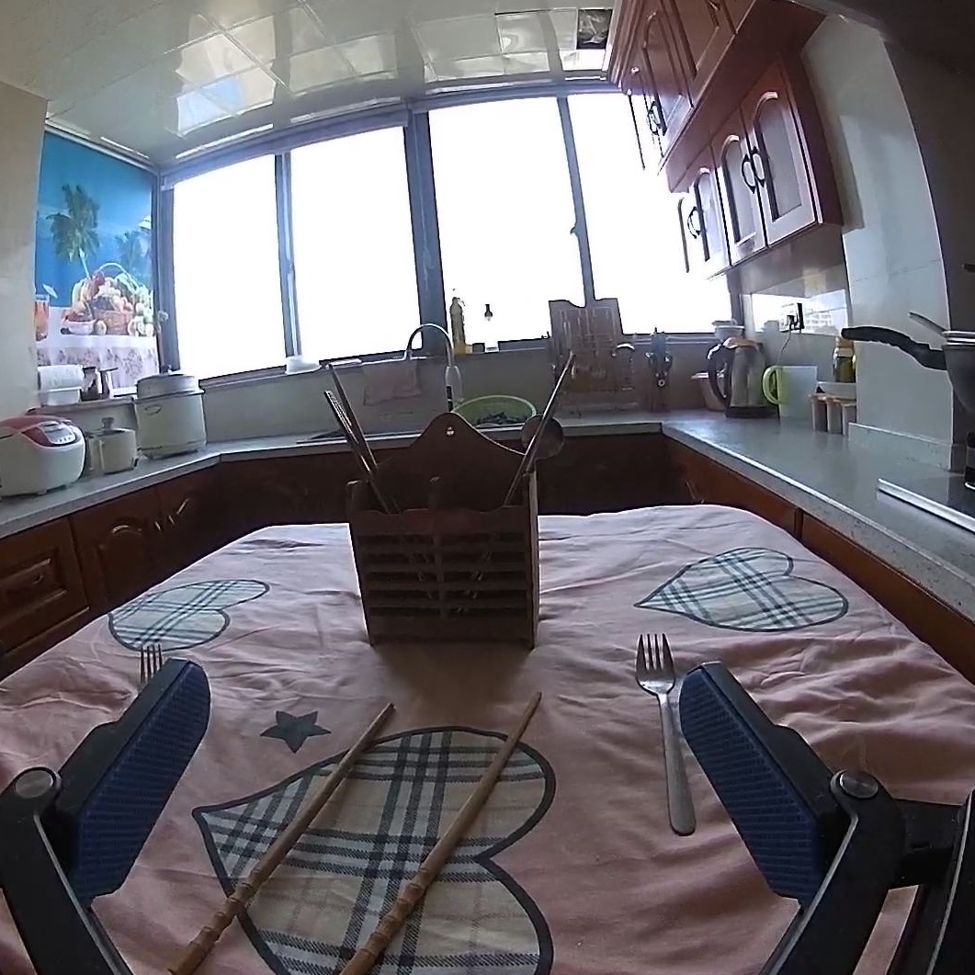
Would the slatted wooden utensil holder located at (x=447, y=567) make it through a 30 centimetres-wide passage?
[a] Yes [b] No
a
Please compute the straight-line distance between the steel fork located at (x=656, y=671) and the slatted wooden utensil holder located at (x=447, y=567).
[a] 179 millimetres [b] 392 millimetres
a
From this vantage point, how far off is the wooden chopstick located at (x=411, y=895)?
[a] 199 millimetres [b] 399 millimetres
a
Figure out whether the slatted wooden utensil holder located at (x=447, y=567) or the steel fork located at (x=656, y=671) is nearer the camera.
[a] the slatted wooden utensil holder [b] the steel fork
b
